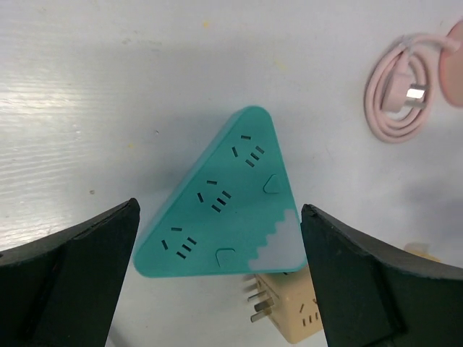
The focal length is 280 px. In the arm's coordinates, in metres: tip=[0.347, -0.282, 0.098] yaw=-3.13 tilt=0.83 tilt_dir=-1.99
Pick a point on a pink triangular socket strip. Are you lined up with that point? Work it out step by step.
Pink triangular socket strip: pixel (451, 64)
Spot straight below the gripper: (189, 189)
Error right in the image ≈ 0.299 m
Error up in the image ≈ 0.118 m
Image right, in the arm's axes = (cos(yaw), sin(yaw)) = (cos(-3.13), sin(-3.13)) = (-1.000, -0.012)
Image up, in the arm's axes = (-sin(yaw), cos(yaw)) = (0.012, -1.000)
Move = error right × image right + error up × image up = 0.299 × (-1.000, -0.012) + 0.118 × (0.012, -1.000) = (-0.298, -0.122) m
New position = tip + move = (0.347, -0.282) + (-0.298, -0.122) = (0.049, -0.404) m
Length of the move = √((-0.298)² + (-0.122)²) = 0.322 m
Lined up (within 0.02 m)? 0.322 ≥ 0.02, so no
